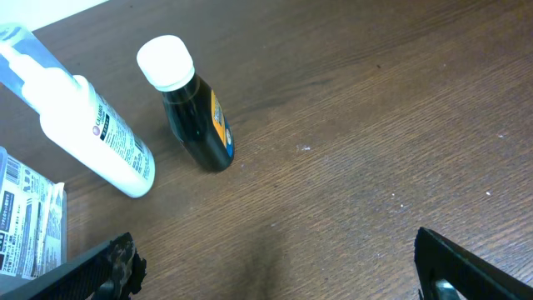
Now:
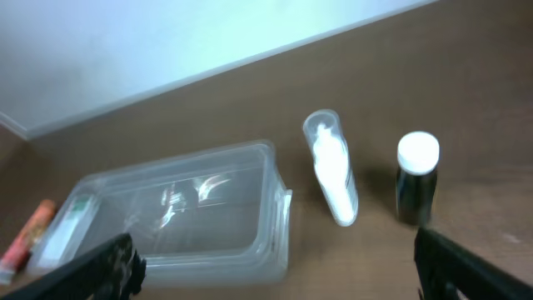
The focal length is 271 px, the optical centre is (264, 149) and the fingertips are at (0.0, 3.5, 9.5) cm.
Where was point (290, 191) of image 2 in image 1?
[60, 184]
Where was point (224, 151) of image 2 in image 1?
out of view
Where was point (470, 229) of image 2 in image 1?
[270, 152]
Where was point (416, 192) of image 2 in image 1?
[188, 115]
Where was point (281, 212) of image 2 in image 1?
[38, 207]
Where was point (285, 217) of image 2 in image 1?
[51, 213]
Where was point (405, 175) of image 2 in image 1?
[165, 97]
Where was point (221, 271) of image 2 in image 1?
out of view
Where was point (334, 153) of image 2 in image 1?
[58, 91]
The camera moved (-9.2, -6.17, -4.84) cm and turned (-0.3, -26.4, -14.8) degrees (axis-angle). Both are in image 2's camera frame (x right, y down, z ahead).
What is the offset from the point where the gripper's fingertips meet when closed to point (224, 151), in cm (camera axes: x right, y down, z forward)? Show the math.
Same point in image 1: out of view, so can't triangulate
Estimated depth ≈ 32.6 cm
Right of the camera = (x - centre x) * depth / focal length = (224 - 264) * 32.6 / 271 = -4.8 cm
Down from the camera = (y - centre y) * depth / focal length = (151 - 149) * 32.6 / 271 = 0.2 cm
Offset = (right, down, depth) - fingertips = (-4.8, 0.2, 32.6) - (0.0, 3.5, 9.5) = (-4.8, -3.3, 23.1) cm
Would closing now pinch that exact spot? no
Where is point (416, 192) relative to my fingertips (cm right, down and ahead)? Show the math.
Same point in image 1: (188, 115)
Lens distortion: small
Without the rotation = (188, 115) rotated by (0.3, 26.4, 14.8) degrees = (325, 112)
Parallax in x = 325 - 416 = -91 px
Pixels from centre = 325 - 264 = 61 px
Depth = (focal length * move right - pixels from centre * move ahead) / parallax = (271 * (-9.2) - 61 * (-4.84)) / (-91) = (-2493.2 - (-295.24)) / (-91) = -2197.96 / (-91) = 24.2 cm
Right of the camera ≈ 13.8 cm
Down from the camera ≈ 4.0 cm
Offset = (right, down, depth) - fingertips = (13.8, 4.0, 24.2) - (0.0, 3.5, 9.5) = (13.8, 0.5, 14.7) cm
Would closing now pinch that exact spot? no
